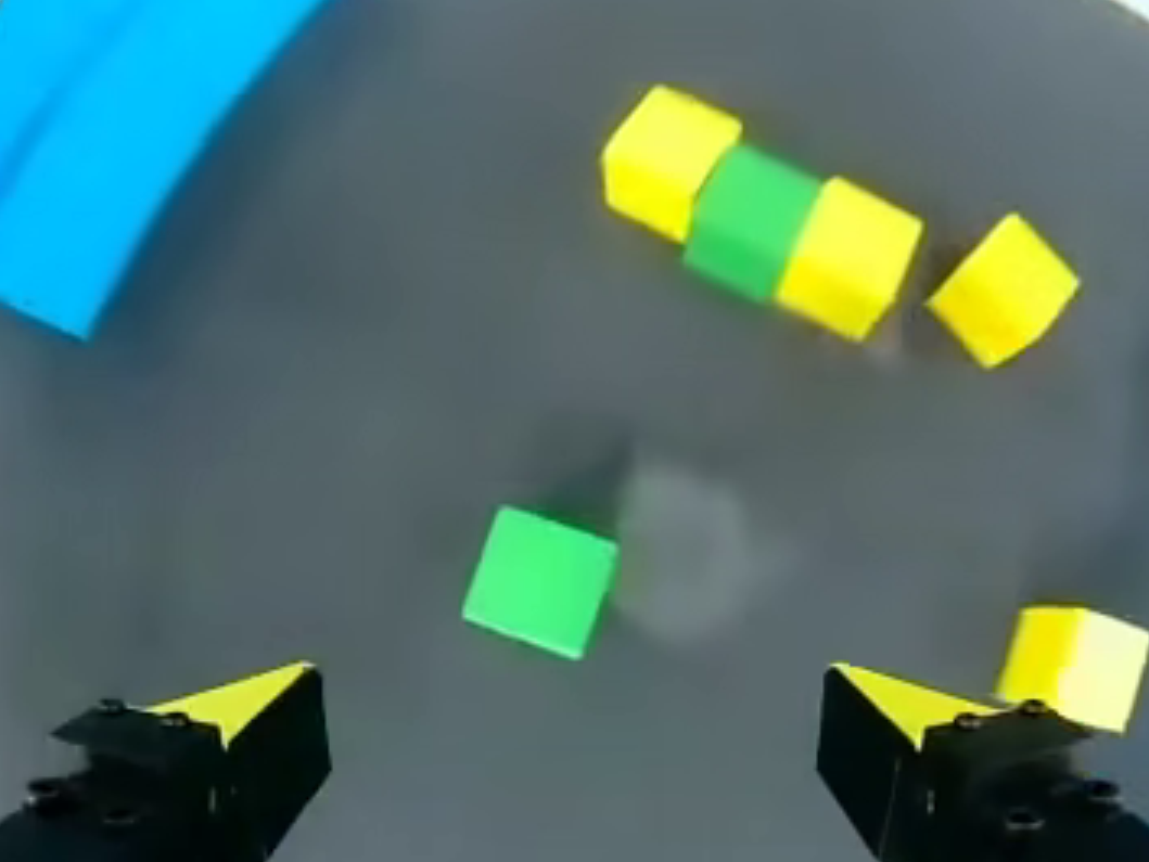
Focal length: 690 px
If the image were rotated 90 degrees counterclockwise, would the yellow cube at (1007, 294) be below or above the green cube at (545, 574)?
above
Suppose another picture is butted against this photo's left edge. Is the yellow cube at (1007, 294) nearer that shared border than the opposite edge?
no
